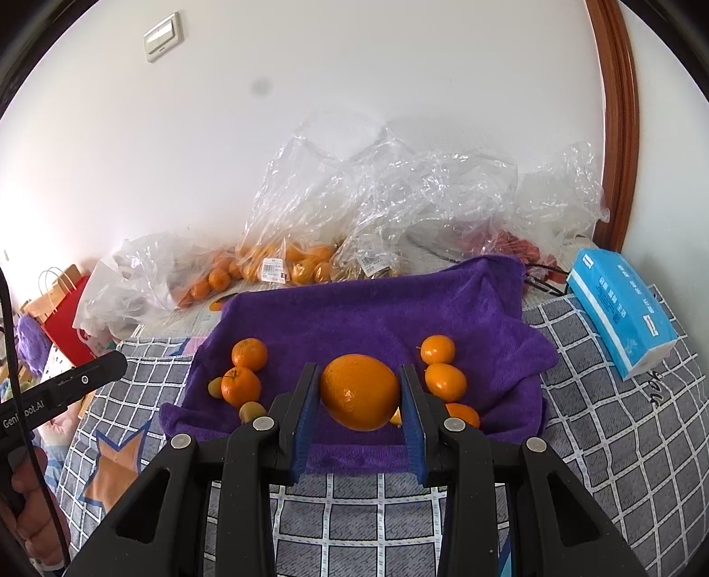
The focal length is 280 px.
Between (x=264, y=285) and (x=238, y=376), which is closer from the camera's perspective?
(x=238, y=376)

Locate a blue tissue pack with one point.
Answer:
(624,305)

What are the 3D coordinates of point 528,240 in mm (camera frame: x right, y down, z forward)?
(256, -74, 349)

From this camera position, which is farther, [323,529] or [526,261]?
[526,261]

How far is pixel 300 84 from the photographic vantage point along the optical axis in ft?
1.104

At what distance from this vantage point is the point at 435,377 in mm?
222

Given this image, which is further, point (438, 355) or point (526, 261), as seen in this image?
point (526, 261)

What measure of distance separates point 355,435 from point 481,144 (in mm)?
440

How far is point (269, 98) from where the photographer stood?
350 millimetres

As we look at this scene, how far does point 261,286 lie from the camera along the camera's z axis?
0.440m

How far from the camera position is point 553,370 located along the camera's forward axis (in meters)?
0.218

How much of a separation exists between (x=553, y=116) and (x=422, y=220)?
0.331 metres

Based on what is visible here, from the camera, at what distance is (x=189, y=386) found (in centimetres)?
24.5

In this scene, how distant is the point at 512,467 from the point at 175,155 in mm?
600

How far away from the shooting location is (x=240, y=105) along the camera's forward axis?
1.164 ft

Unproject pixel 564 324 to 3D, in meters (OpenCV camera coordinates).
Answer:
(0.237, 0.038, 0.247)

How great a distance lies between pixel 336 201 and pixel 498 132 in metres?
0.288

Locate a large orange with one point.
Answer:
(359, 391)

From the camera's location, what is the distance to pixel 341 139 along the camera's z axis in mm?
388
